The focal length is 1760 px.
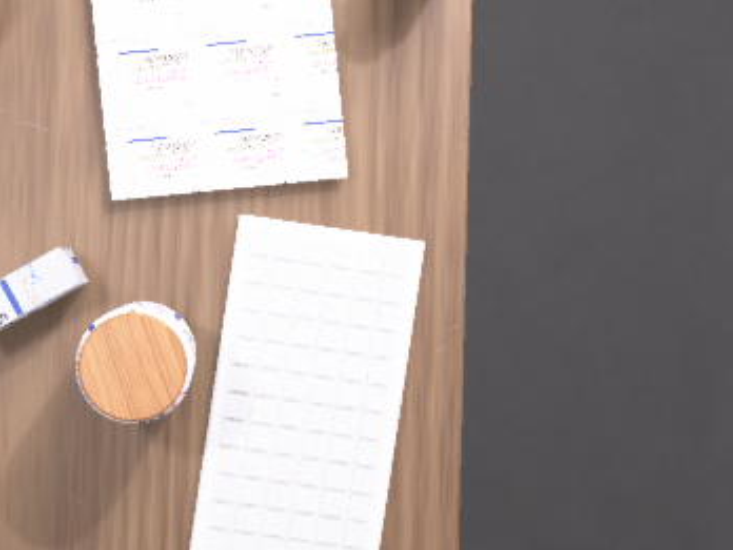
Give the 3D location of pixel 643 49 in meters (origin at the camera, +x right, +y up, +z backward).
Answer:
(0.339, 0.276, -2.178)

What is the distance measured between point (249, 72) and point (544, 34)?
101.5 cm

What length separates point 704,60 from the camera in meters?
2.185

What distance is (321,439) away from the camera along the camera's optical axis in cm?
121.8

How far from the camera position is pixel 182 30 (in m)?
1.207

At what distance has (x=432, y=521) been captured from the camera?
48.88 inches

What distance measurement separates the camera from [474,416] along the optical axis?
2.167 meters

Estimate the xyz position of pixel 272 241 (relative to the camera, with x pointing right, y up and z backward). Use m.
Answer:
(-0.065, 0.023, -1.213)

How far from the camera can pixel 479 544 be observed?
217.0 cm

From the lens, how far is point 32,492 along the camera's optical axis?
121.9cm

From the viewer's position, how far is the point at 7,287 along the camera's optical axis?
1.133 meters

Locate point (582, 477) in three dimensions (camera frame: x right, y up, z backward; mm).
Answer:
(264, -248, -2179)

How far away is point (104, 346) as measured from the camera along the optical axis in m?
1.073
